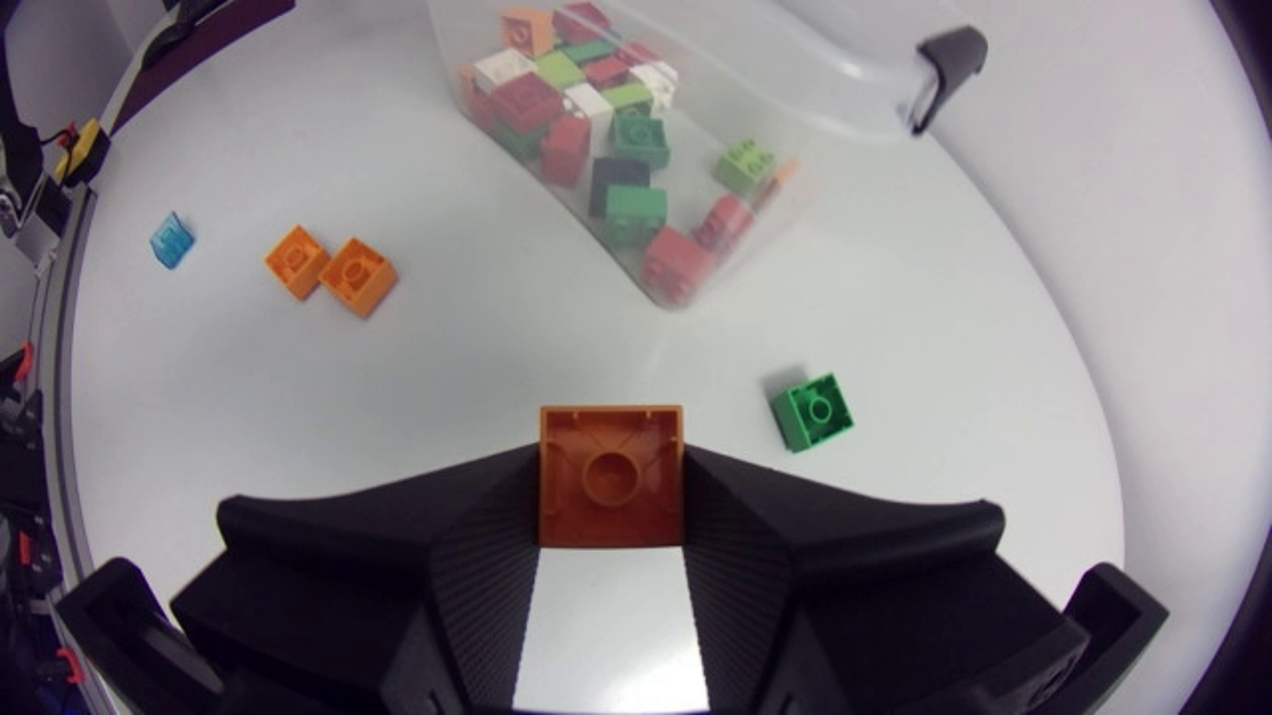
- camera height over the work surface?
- 21 cm
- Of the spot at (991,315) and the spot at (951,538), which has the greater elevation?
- the spot at (951,538)
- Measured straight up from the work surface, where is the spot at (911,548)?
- 17 cm
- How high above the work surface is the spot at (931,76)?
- 18 cm
